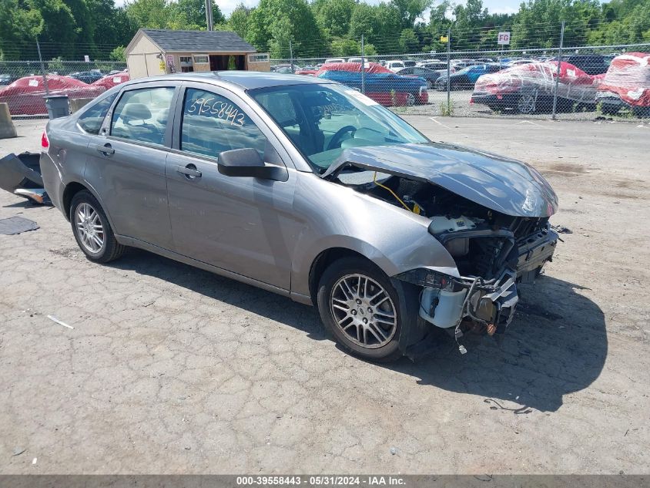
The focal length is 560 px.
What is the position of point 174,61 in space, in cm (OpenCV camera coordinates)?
(-621, -753, 2304)

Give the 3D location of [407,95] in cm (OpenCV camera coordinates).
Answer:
(323, -585, 2199)

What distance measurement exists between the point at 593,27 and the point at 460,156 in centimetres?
5388

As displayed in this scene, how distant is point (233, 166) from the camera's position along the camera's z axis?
151 inches

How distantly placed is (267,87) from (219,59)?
22.7 m

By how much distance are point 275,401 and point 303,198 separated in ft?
4.40

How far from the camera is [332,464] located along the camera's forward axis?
2.91 m

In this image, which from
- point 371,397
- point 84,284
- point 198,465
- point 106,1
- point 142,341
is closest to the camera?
point 198,465

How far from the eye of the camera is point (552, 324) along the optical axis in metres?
4.35

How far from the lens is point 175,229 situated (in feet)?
15.2

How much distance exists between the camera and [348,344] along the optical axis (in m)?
3.87

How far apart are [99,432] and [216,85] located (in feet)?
8.76

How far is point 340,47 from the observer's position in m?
45.4

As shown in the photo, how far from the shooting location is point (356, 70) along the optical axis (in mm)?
23767

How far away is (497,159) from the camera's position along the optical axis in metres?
4.43

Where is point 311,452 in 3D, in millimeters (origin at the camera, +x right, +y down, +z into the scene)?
(-72, 1117, 3000)

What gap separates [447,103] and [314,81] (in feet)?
50.8

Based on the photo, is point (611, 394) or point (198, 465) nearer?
point (198, 465)

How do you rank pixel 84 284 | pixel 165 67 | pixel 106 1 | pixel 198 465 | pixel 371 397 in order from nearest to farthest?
1. pixel 198 465
2. pixel 371 397
3. pixel 84 284
4. pixel 165 67
5. pixel 106 1

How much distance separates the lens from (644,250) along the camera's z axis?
18.9ft

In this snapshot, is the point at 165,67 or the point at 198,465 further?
the point at 165,67

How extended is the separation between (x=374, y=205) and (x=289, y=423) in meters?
1.43

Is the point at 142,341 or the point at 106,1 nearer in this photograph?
the point at 142,341
